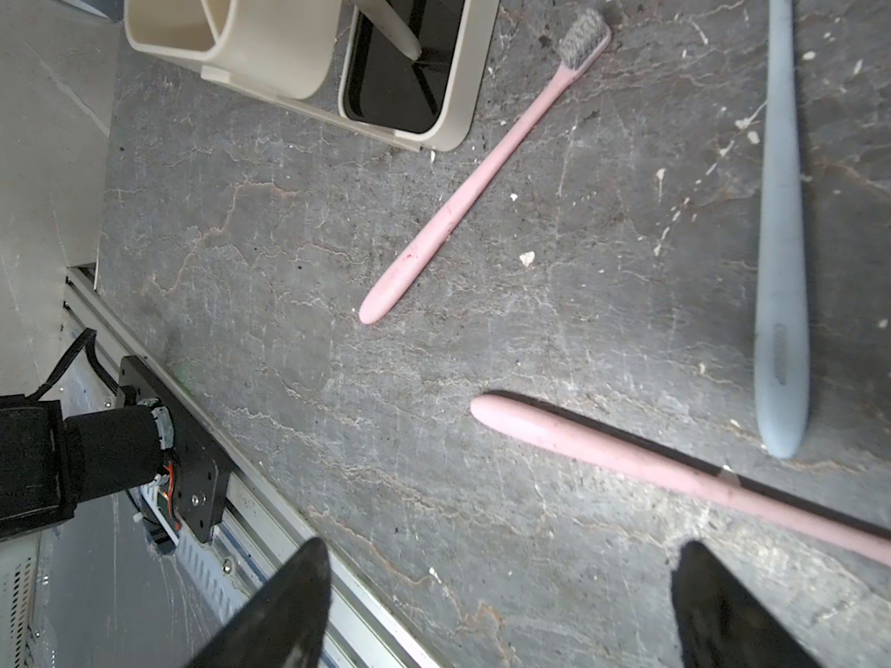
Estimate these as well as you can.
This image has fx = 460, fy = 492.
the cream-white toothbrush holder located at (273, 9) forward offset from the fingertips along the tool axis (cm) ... 9.9
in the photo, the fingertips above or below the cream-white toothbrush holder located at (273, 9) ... below
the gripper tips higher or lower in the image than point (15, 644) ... higher
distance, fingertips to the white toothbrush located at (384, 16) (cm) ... 20.0
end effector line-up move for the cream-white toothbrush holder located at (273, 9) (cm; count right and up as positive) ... -7.3, 9.7
